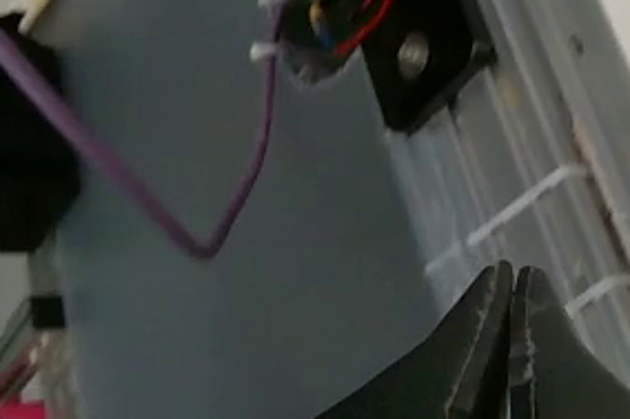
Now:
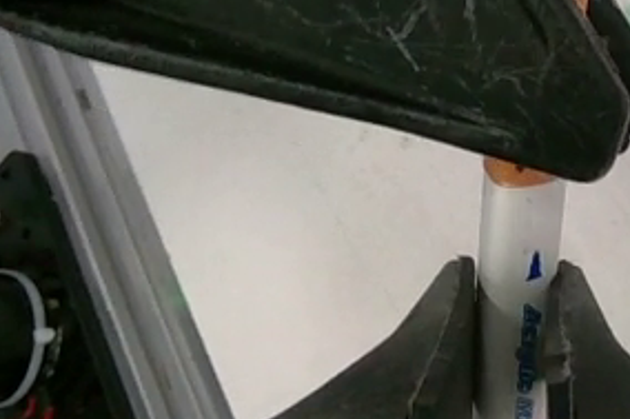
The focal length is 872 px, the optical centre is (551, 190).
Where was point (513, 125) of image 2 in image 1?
moved
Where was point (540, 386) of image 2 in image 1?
moved
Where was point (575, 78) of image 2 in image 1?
moved
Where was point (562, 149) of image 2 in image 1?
moved
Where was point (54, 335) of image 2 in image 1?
out of view
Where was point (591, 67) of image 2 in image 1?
moved
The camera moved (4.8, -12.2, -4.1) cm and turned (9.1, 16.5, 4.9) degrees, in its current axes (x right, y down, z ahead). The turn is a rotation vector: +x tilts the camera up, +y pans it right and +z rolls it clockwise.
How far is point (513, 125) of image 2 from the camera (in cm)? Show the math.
Match in image 1: it moved, so can't triangulate
Depth ≈ 11.2 cm
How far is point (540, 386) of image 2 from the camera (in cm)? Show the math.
Match in image 1: it moved, so can't triangulate
Depth ≈ 14.1 cm
